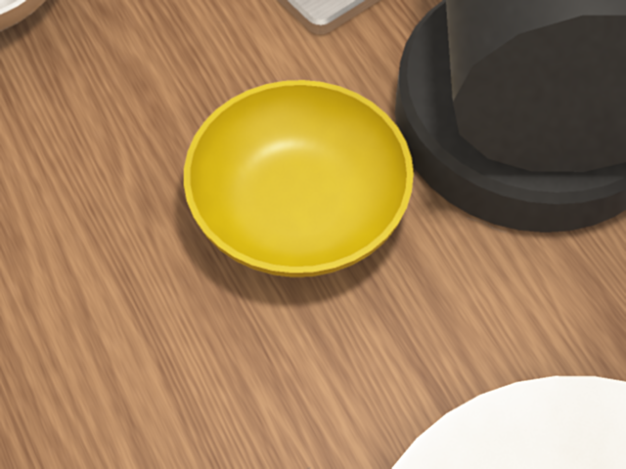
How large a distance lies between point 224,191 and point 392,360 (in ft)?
0.39

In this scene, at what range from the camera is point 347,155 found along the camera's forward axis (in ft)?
1.69

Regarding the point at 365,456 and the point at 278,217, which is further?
the point at 278,217

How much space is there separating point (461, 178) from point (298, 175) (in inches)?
3.31

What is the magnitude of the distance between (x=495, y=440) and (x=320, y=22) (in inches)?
9.79

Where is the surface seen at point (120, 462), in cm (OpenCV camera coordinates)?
(-8.5, 10.1, 44.4)

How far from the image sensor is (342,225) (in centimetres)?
49.8

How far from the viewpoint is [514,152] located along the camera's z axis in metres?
0.46

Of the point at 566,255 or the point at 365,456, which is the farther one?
the point at 566,255

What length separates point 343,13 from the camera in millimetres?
559

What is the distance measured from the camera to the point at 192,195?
47.7 centimetres

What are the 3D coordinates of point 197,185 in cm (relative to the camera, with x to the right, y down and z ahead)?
(-5.6, -2.4, 49.0)

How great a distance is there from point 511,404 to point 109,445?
178mm

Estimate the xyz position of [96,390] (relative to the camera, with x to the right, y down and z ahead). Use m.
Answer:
(-0.099, 0.071, 0.460)

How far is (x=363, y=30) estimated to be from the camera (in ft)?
1.85

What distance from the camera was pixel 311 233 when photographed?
1.628ft

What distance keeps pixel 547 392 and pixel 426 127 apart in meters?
0.14

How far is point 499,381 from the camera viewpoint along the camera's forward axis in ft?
1.52

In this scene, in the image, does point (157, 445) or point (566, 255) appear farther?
point (566, 255)

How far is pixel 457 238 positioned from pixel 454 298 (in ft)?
0.11

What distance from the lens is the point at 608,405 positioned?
442 millimetres
